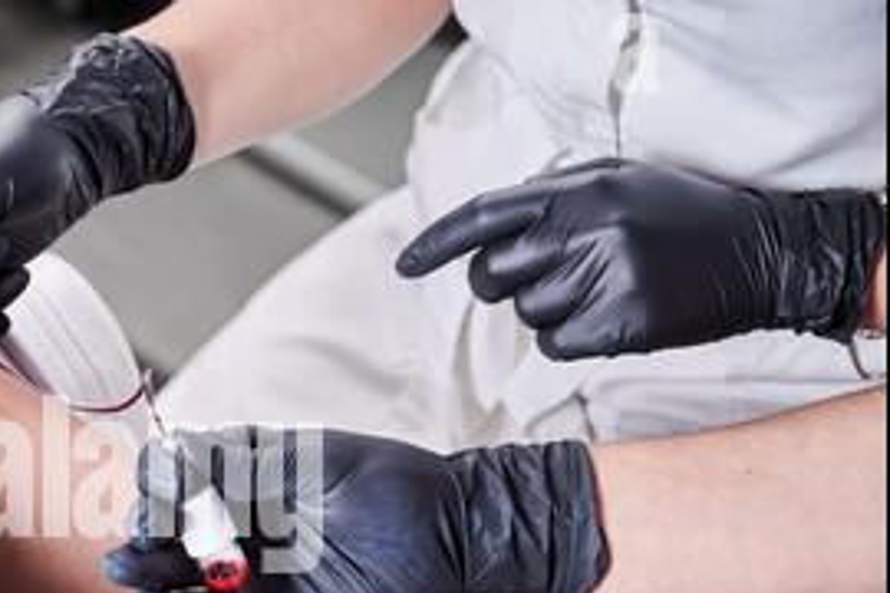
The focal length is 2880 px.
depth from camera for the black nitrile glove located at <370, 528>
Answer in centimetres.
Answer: 110.0 centimetres
